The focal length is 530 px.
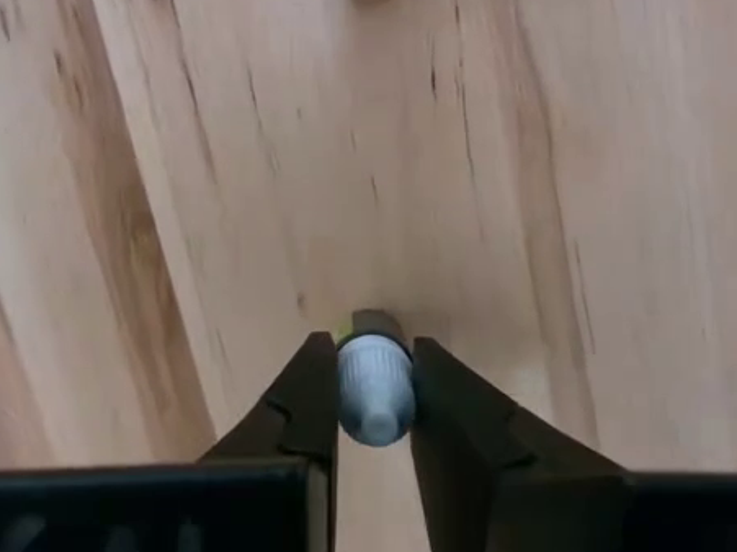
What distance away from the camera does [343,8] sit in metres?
0.121

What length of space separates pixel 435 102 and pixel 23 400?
13.0 centimetres

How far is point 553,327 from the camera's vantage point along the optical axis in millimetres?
137

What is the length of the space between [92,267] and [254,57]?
0.213 feet

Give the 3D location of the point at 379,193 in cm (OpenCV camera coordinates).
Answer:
(0.3, -2.0, 12.9)

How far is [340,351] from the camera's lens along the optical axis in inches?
4.03

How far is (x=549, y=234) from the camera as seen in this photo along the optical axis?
0.133 m

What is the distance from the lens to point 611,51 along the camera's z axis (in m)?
0.126

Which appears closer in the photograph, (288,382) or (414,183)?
(288,382)

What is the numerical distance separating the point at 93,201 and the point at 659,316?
14.4 cm

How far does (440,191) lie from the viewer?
0.130 m

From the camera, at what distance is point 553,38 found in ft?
0.410

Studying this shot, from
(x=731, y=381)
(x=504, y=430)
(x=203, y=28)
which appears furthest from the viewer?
(x=731, y=381)

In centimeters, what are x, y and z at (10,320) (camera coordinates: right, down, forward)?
(-9.1, 1.1, 12.9)

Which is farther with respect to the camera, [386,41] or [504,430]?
[386,41]

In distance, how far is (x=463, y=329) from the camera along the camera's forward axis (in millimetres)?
136

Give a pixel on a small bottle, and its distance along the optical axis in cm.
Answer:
(376, 386), 9.2 cm

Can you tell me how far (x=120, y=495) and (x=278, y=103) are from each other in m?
0.106
